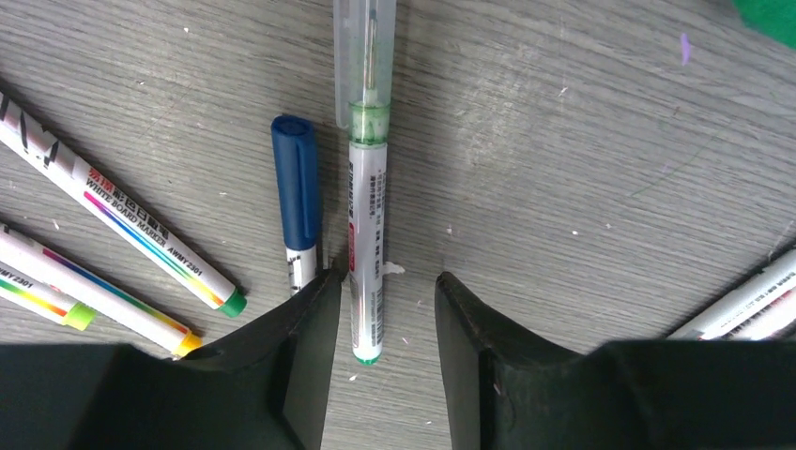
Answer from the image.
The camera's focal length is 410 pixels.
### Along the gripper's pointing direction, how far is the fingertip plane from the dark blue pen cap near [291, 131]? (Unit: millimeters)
approximately 13 millimeters

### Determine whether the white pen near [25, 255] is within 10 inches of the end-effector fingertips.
yes

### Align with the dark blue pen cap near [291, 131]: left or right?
left

